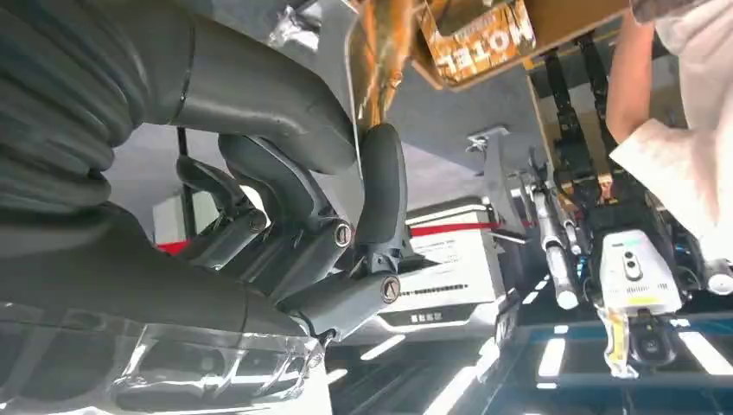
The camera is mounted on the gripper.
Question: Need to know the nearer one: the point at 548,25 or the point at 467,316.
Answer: the point at 548,25

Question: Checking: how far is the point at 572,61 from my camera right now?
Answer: 2.12 m

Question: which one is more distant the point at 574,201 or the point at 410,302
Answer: the point at 410,302

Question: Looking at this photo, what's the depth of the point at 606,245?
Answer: 1.69 m

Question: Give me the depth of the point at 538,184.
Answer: 1.93 m

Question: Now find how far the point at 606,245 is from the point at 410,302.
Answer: 7.21 m

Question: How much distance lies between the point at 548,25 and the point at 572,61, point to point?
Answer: 2.33 m

